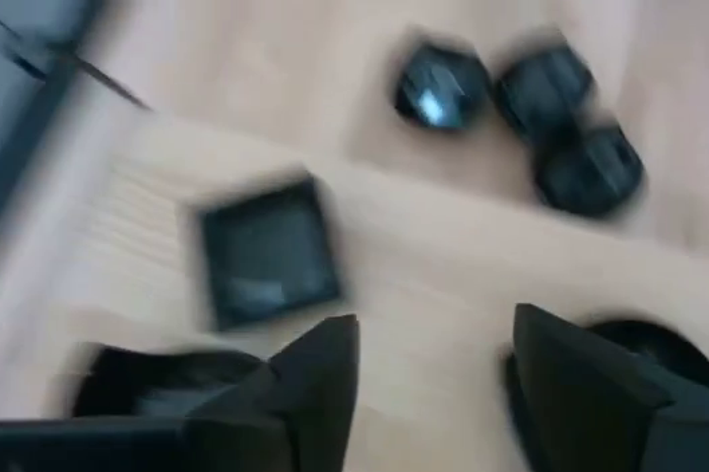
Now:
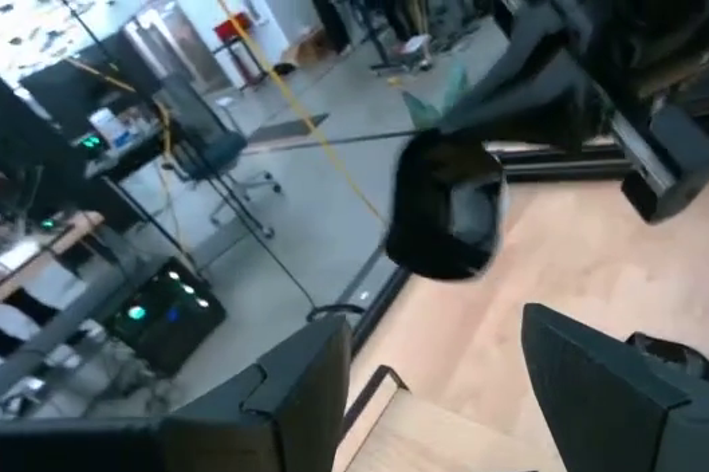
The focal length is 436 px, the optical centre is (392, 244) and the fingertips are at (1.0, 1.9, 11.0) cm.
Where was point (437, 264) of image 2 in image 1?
out of view
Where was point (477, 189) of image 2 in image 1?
out of view
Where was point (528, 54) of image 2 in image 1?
out of view
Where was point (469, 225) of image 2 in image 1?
out of view
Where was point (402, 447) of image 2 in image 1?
[139, 173]
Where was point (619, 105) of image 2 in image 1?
out of view
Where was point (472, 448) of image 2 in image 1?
[233, 161]
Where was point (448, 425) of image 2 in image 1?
[200, 140]
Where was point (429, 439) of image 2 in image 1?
[176, 159]
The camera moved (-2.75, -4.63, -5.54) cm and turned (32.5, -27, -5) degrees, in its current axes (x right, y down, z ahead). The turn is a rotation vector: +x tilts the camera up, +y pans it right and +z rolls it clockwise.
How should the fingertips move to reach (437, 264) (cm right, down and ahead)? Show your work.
Match in image 1: out of view, so can't triangulate
Estimated depth ≈ 23.8 cm
Right of the camera = (x − centre x) × depth / focal length = (437 − 392) × 23.8 / 436 = 2.5 cm
Down from the camera = (y − centre y) × depth / focal length = (264 − 244) × 23.8 / 436 = 1.1 cm
From the fingertips = (right, down, depth) − fingertips = (2.5, 1.1, 23.8) − (1.0, 1.9, 11.0) = (1.5, -0.8, 12.8) cm
Between the fingers? no
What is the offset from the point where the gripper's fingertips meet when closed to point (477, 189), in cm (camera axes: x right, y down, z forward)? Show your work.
Match in image 1: out of view, so can't triangulate
Estimated depth ≈ 24.8 cm
Right of the camera = (x − centre x) × depth / focal length = (477 − 392) × 24.8 / 436 = 4.8 cm
Down from the camera = (y − centre y) × depth / focal length = (189 − 244) × 24.8 / 436 = -3.1 cm
From the fingertips = (right, down, depth) − fingertips = (4.8, -3.1, 24.8) − (1.0, 1.9, 11.0) = (3.8, -5.0, 13.8) cm
Between the fingers? no
